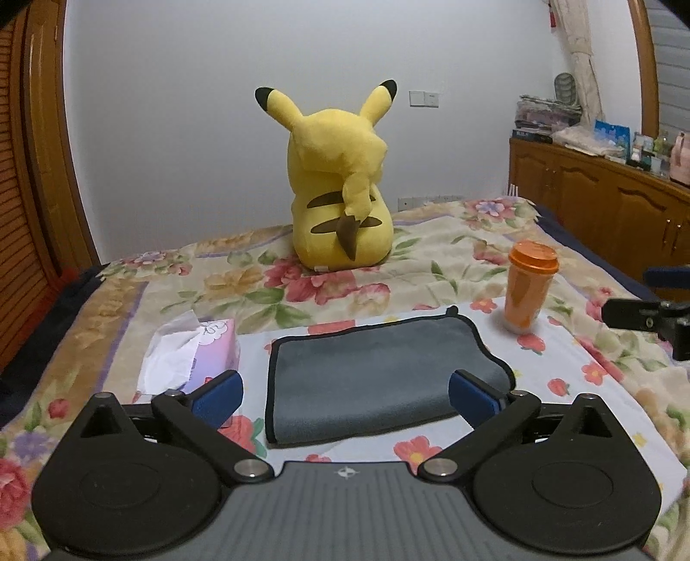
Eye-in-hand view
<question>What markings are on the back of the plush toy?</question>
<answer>It has dark brown stripes across its back.</answer>
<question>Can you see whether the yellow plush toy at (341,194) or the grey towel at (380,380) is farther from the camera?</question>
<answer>The yellow plush toy.</answer>
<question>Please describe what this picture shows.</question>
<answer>A black gripper faces a surface covered in flowered cloth, which holds a yellow plush toy, a tissue box, an orange-lidded cup and a flat grey item with black trim, with a wooden cabinet off to the right.</answer>
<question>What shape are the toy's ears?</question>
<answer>Long and pointed</answer>
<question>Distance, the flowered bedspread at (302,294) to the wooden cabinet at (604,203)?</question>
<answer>141.0 cm.</answer>
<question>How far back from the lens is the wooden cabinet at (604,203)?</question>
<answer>108.1 cm.</answer>
